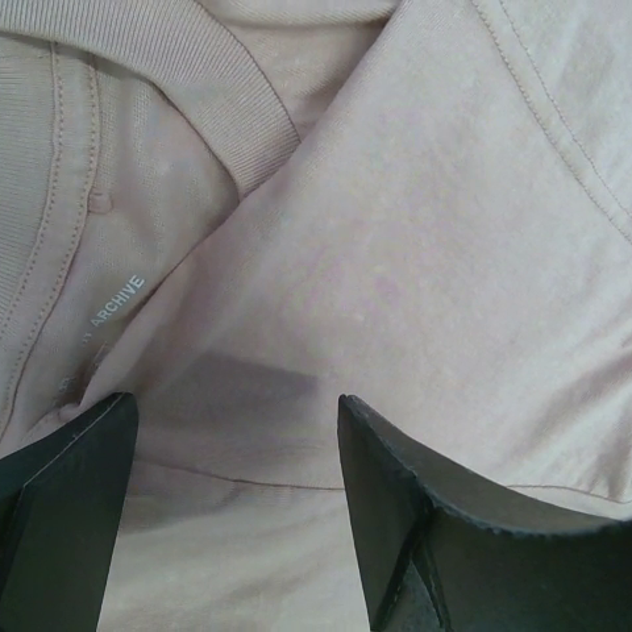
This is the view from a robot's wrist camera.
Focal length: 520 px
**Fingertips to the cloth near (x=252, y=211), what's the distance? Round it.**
6 cm.

